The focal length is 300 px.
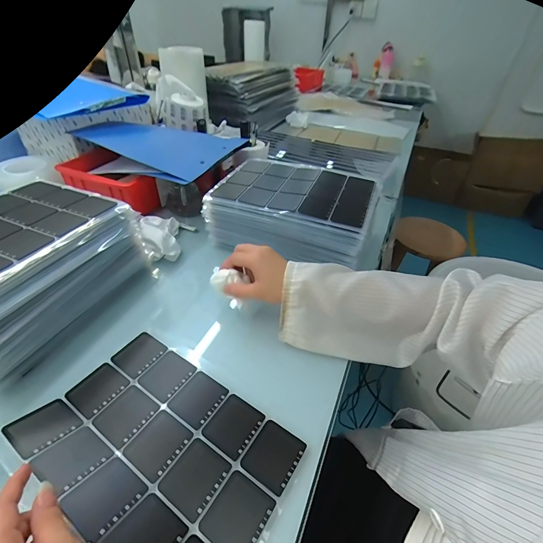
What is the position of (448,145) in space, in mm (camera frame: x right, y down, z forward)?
(1231, -878, 2101)

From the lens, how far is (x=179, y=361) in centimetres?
38.9

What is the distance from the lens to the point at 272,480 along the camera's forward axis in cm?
29.3

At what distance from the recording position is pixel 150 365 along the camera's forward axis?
38.4 cm

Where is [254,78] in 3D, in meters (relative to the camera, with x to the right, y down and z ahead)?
(-0.062, -0.707, 1.103)

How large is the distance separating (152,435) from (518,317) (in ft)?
1.270

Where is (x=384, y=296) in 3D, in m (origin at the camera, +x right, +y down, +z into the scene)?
(0.141, 0.031, 0.376)

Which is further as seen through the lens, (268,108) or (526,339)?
(268,108)

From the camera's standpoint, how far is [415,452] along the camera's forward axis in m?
0.348

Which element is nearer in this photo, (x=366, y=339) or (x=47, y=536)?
(x=47, y=536)

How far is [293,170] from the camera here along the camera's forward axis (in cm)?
59.5

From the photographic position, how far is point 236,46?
7.121 feet

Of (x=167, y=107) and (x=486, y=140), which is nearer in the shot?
(x=167, y=107)

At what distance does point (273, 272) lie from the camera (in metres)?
0.403

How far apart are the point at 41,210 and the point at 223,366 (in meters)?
0.346

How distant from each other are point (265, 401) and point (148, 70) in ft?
4.641

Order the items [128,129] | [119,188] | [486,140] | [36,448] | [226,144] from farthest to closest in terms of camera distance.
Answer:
[486,140] → [128,129] → [226,144] → [119,188] → [36,448]

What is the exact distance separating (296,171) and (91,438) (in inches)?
20.56

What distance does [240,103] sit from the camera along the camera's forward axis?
1.027 m

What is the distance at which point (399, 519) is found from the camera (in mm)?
350

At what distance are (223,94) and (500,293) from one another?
1.034 meters

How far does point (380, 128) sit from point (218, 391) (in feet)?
4.662

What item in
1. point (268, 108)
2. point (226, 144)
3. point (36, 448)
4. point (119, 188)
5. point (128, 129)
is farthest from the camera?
point (268, 108)
